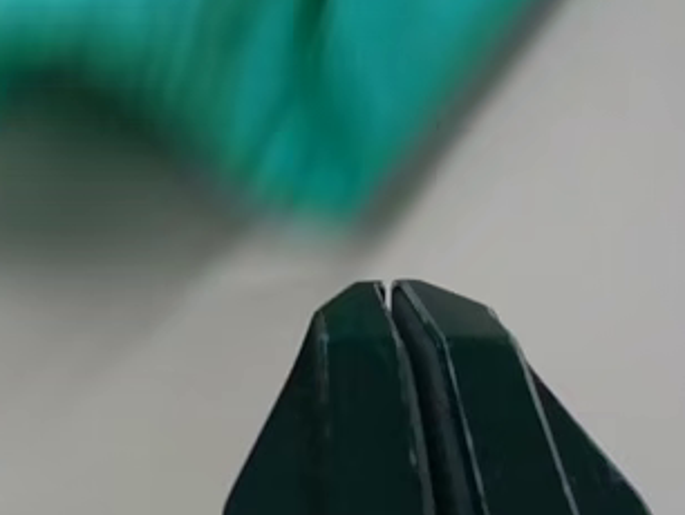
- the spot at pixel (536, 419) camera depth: 6.9 cm
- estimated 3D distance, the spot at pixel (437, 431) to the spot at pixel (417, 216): 5.8 cm
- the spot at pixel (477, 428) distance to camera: 6.7 cm
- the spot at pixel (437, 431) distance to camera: 6.8 cm
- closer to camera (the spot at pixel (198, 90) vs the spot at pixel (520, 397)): the spot at pixel (520, 397)
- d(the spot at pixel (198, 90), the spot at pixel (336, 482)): 5.8 cm
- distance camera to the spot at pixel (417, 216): 12.3 cm
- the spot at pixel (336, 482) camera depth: 6.3 cm
